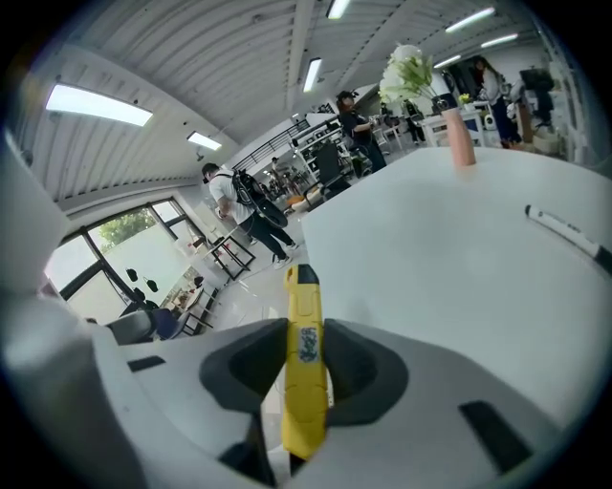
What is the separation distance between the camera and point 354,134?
1.53 m

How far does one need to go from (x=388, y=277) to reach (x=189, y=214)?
4703 millimetres

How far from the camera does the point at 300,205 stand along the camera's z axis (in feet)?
11.86

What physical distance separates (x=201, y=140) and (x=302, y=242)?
2.71m

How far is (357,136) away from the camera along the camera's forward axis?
1.53m

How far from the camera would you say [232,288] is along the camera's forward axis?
2.47 m

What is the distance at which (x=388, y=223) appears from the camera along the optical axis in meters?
0.23

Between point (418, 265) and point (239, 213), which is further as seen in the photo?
point (239, 213)

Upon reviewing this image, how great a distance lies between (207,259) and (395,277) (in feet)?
10.93

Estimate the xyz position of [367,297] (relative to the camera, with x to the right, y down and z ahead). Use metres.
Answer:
(0.071, 0.058, 0.156)

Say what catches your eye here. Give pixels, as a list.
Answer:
- yellow cutter (303, 297)

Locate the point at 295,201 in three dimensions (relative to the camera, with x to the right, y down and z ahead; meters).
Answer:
(-0.285, -1.247, 3.754)

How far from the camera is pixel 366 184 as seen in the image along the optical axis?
0.45 metres

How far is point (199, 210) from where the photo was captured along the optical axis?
130.92 inches

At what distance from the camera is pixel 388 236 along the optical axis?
0.21 m

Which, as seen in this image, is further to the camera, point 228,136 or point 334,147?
point 228,136

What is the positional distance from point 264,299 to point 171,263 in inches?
99.44

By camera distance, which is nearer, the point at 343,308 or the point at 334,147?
the point at 343,308
